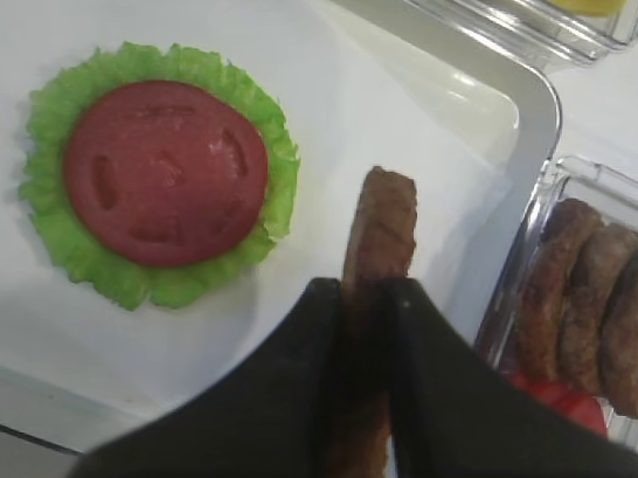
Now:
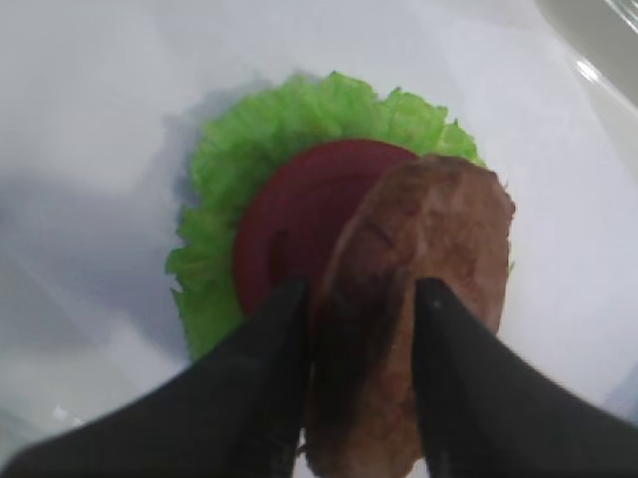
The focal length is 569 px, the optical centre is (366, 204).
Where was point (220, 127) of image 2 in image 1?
[46, 94]
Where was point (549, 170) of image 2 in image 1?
[332, 93]
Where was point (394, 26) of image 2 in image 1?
[177, 7]
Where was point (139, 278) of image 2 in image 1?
[15, 221]
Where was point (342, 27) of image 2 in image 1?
[137, 15]
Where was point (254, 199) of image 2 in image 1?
[74, 136]
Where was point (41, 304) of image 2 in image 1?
out of view
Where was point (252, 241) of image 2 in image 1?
[79, 166]
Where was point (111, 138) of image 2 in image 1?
out of view
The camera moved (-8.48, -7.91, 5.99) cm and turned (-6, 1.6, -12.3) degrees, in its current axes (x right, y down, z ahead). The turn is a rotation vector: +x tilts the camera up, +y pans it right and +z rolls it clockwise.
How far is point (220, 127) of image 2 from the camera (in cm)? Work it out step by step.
In image 1: (46, 94)
Lens distortion: small
Corrected for the turn = (46, 94) rotated by (6, -1.6, 12.3) degrees = (53, -43)
Parallax in y = -43 - 127 = -170 px
Pixels from centre = -43 - 204 = -247 px
Depth = (focal length * move down - pixels from centre * move ahead) / parallax = (569 * (-7.91) - (-247) * 5.99) / (-170) = (-4500.79 - (-1479.53)) / (-170) = -3021.26 / (-170) = 17.8 cm
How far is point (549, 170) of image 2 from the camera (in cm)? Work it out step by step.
In image 1: (332, 93)
Lens distortion: small
Corrected for the turn = (332, 93) rotated by (6, -1.6, 12.3) degrees = (347, 23)
Parallax in x = 347 - 549 = -202 px
Pixels from centre = 347 - 366 = -19 px
Depth = (focal length * move right - pixels from centre * move ahead) / parallax = (569 * (-8.48) - (-19) * 5.99) / (-202) = (-4825.12 - (-113.81)) / (-202) = -4711.31 / (-202) = 23.3 cm
